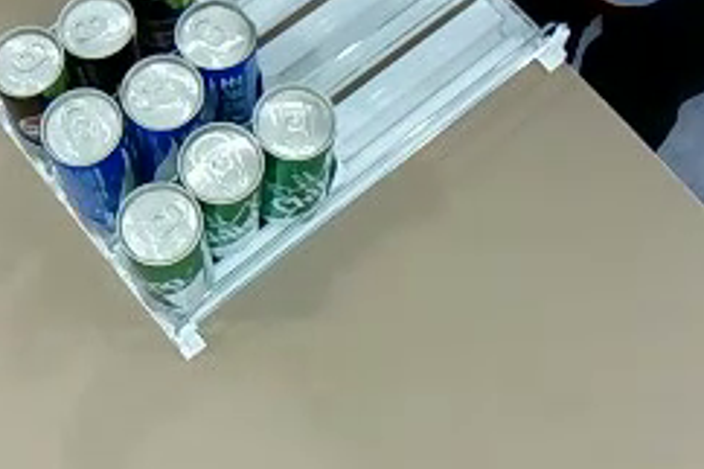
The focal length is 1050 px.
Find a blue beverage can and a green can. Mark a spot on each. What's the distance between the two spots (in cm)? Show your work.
Blue beverage can: pixel (164, 97), depth ≈ 64.1 cm
Green can: pixel (222, 161), depth ≈ 62.8 cm
Gap across the image ≈ 5.5 cm
Depth gap = 64.1 - 62.8 = 1.3 cm
Total distance = √(gap across the image² + depth gap²) = √(5.5² + 1.3²) = 5.7 cm
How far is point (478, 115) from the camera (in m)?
0.788
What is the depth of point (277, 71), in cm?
79.6
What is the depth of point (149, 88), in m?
0.641
